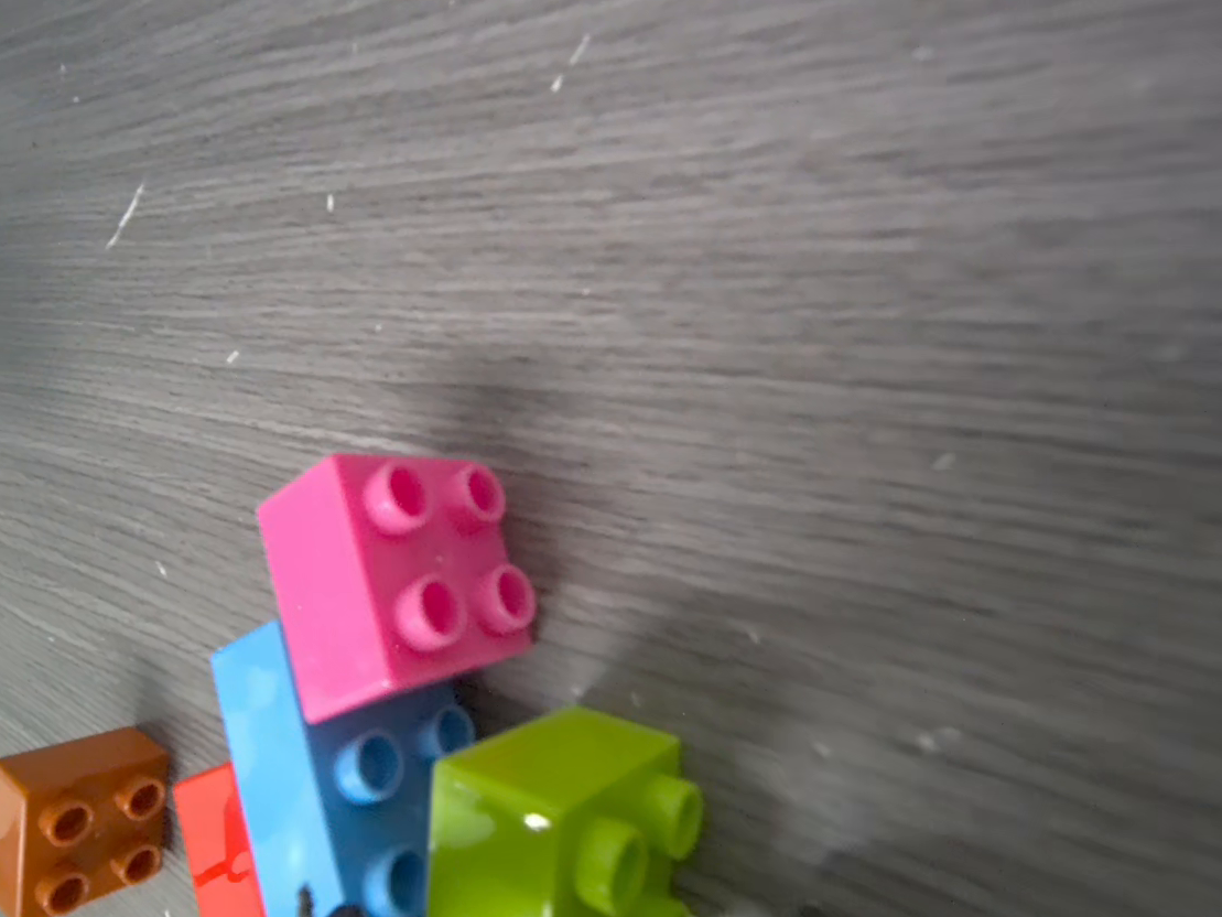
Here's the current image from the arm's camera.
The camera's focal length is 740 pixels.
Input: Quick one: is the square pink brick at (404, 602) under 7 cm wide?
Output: Yes.
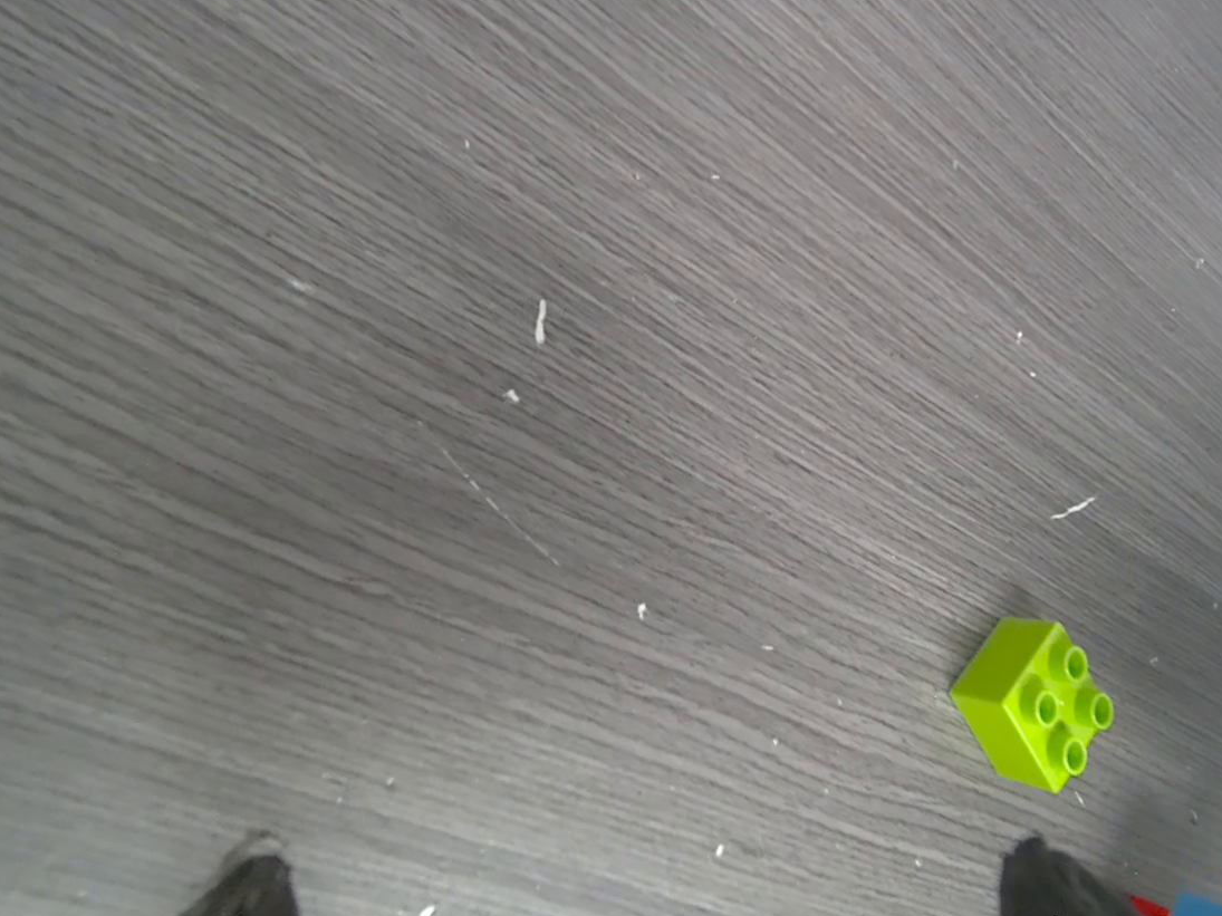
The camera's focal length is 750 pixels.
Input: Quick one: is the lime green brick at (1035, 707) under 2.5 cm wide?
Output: No.
